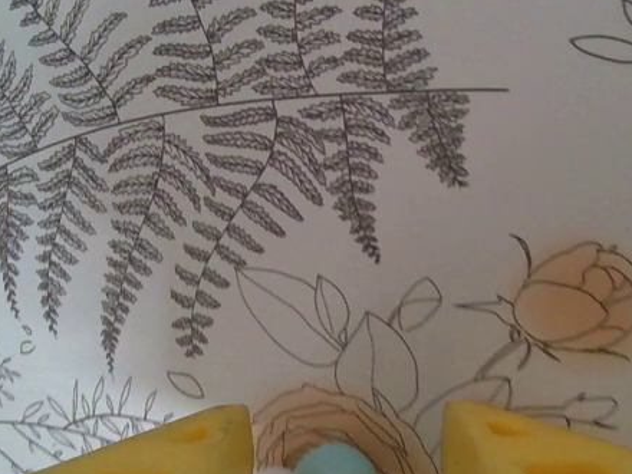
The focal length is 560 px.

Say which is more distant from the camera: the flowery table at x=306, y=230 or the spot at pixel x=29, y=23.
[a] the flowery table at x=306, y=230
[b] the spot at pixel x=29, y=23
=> b
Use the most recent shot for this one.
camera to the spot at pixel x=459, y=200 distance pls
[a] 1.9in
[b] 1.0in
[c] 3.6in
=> c
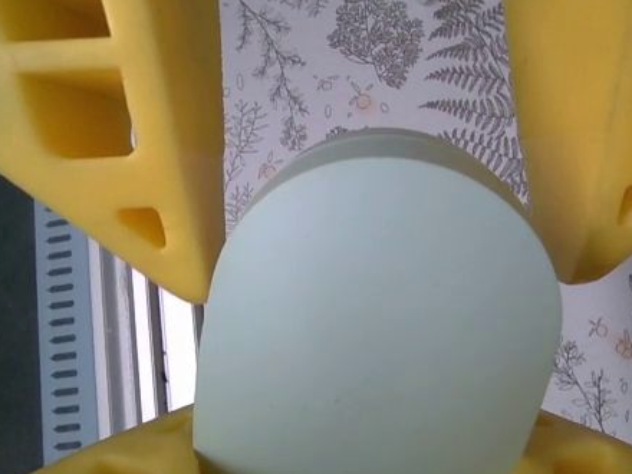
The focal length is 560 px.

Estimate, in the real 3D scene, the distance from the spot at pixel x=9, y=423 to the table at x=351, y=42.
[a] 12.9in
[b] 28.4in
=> a
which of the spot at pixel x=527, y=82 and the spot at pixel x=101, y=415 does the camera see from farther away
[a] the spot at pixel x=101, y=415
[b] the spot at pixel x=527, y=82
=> a
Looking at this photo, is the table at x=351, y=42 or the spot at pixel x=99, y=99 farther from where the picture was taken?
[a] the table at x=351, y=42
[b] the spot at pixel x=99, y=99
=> a
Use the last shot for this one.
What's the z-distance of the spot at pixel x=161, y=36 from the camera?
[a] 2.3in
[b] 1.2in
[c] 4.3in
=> a
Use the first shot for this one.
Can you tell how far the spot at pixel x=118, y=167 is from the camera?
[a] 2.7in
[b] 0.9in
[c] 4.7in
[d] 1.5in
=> c
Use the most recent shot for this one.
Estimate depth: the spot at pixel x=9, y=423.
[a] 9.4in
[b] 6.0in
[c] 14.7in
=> c
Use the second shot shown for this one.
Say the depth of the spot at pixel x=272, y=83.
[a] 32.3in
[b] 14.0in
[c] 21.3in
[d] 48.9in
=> b
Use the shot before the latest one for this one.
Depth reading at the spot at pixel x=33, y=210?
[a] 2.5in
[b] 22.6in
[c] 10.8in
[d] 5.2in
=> d
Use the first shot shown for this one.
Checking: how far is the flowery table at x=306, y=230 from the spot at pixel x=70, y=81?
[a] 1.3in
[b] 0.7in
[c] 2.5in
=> c
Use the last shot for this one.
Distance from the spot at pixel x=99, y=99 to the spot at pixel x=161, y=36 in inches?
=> 0.7in
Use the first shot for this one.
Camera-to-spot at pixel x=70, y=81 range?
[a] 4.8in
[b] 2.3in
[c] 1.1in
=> a
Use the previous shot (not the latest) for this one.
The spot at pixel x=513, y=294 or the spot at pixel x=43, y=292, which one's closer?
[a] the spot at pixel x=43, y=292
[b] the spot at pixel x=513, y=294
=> b
